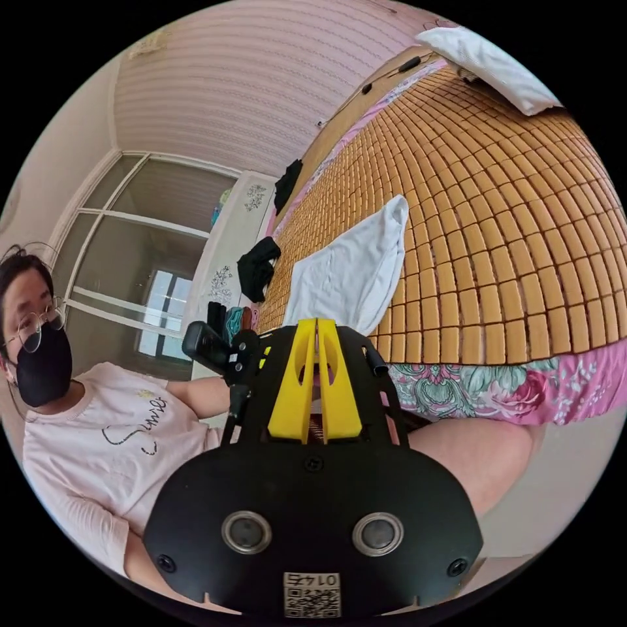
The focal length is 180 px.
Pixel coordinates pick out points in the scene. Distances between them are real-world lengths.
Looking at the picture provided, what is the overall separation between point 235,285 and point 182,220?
1.262 m

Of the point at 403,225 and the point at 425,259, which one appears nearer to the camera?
the point at 425,259

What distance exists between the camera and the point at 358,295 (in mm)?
322

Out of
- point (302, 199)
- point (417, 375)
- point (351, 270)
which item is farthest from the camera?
point (302, 199)

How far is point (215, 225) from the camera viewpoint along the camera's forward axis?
4.778 feet

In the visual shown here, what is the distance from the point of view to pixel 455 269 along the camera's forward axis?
174 mm

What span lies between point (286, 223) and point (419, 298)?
1.098 metres

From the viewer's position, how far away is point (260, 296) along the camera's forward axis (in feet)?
3.400

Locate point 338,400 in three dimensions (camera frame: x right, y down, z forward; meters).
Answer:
(0.010, 0.032, 0.067)

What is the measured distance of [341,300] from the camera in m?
0.365

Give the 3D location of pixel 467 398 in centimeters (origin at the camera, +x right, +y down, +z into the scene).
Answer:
(16.5, 8.6, 14.3)

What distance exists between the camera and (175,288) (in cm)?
148.5

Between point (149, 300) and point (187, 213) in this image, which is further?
point (187, 213)

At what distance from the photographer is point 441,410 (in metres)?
0.171

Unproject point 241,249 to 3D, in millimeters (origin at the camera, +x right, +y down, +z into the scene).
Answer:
(-664, -635, 1521)

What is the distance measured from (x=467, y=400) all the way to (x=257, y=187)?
228.5 centimetres

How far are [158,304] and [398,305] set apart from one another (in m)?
1.995

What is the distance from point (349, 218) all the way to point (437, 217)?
0.266 m

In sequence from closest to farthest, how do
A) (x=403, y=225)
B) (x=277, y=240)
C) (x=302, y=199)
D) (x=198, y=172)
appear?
(x=403, y=225) < (x=302, y=199) < (x=277, y=240) < (x=198, y=172)

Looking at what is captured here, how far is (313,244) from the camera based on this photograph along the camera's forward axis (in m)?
0.596

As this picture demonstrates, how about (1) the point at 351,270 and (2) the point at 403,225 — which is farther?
(1) the point at 351,270

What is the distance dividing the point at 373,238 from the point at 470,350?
0.831 feet

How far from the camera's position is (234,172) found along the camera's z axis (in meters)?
1.627
